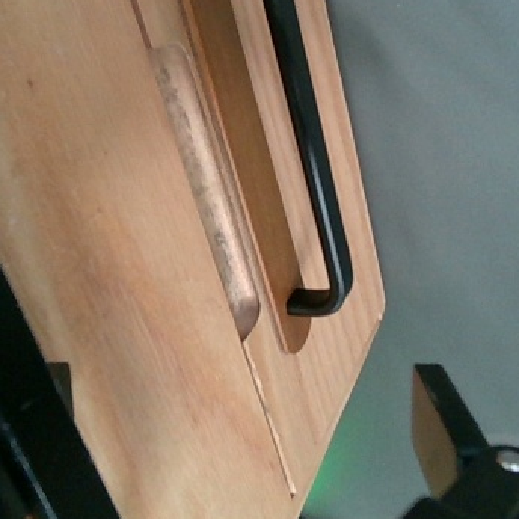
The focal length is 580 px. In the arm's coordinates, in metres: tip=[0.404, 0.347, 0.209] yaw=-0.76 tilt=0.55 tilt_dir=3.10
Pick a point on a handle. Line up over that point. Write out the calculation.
Handle: at (310, 302)
Where the gripper would land: (418, 101)
Gap right in the image ≈ -0.014 m
Gap up in the image ≈ -0.051 m
Image right, in the arm's axes = (cos(yaw), sin(yaw)) = (cos(-0.76), sin(-0.76)) = (0.725, -0.689)
Image up, in the arm's axes = (-sin(yaw), cos(yaw)) = (0.689, 0.725)
Move = gap right * image right + gap up * image up = -0.014 * (0.725, -0.689) + (-0.051) * (0.689, 0.725) = (-0.045, -0.027) m
Target = tip + move = (0.404, 0.347) + (-0.045, -0.027) = (0.359, 0.320) m
Length of the move = sqrt((-0.045)^2 + (-0.027)^2) = 0.052 m
Lined up already (within 0.02 m)? 0.052 >= 0.02, so no
